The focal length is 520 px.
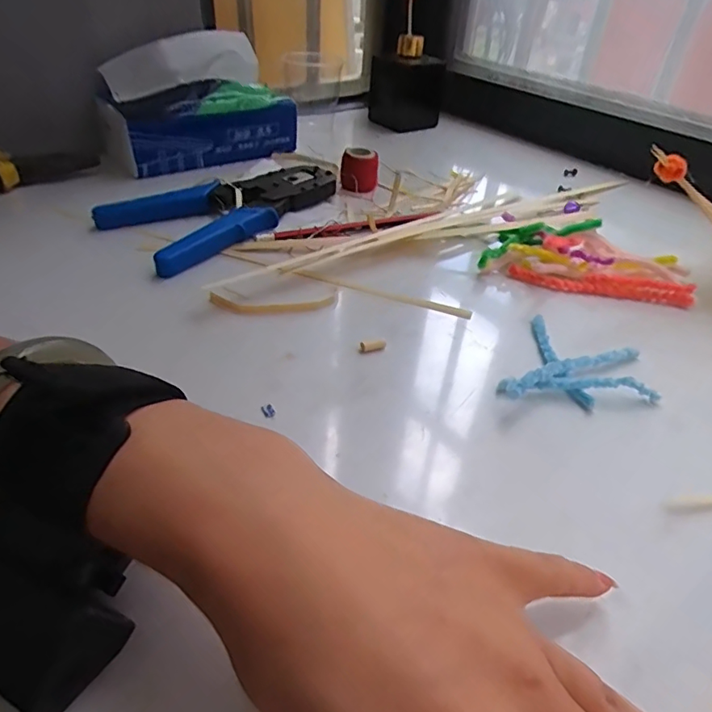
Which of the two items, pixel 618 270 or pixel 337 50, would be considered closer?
pixel 618 270

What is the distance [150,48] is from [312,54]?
1.127ft

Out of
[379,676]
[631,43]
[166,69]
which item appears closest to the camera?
[379,676]

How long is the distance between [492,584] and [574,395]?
0.510 feet

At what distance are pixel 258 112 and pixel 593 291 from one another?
1.199 feet

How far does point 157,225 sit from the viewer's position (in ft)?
1.38

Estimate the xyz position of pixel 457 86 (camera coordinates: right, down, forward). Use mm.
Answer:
(148, -393, 762)

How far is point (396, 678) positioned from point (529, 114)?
82.8cm

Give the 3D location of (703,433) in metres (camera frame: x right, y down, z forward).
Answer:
(0.243, 0.054, 0.365)

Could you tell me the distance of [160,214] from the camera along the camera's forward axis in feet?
1.36

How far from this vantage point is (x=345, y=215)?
445mm

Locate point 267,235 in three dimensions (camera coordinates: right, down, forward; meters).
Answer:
(-0.067, -0.092, 0.396)

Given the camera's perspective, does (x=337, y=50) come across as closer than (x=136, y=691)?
No

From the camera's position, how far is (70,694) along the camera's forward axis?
154 millimetres

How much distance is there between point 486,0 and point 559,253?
591 millimetres

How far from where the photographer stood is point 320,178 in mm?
459

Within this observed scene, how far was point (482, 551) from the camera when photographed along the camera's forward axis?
0.545 ft

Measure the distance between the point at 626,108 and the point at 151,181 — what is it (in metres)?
0.52

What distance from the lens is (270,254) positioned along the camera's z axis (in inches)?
15.36

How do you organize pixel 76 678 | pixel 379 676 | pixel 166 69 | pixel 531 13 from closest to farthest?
pixel 379 676
pixel 76 678
pixel 166 69
pixel 531 13

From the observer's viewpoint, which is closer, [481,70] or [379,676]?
[379,676]

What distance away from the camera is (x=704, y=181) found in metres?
0.64

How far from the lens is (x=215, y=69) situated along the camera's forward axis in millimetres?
510
